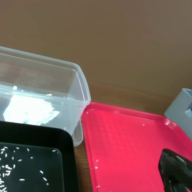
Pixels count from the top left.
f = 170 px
[request] How far ahead, along the approach direction, is the black tub at (39, 155) from the gripper fingers?
[reply] 15.3 centimetres
[request] What's the sideways correction so the jaws line up with the black tub at (39, 155)?
[reply] 6.3 centimetres left
